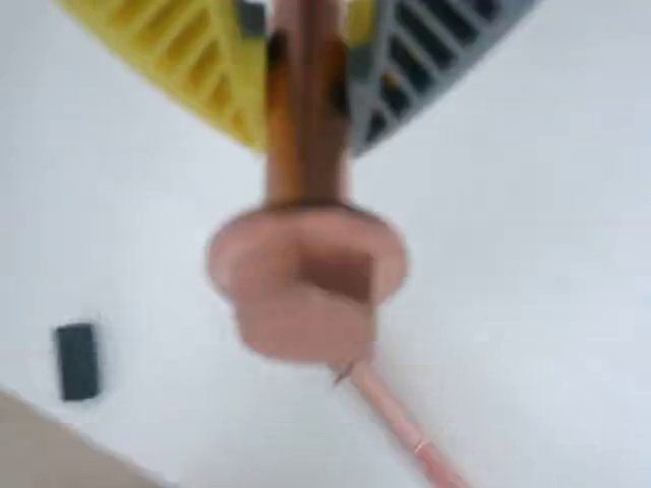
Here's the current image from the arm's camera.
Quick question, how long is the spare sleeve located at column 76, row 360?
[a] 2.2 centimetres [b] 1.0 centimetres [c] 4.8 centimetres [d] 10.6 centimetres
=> c
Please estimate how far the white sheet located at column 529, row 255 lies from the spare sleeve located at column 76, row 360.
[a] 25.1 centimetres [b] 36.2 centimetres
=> b
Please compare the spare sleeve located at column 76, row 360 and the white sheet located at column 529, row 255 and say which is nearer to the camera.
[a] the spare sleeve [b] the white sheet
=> a
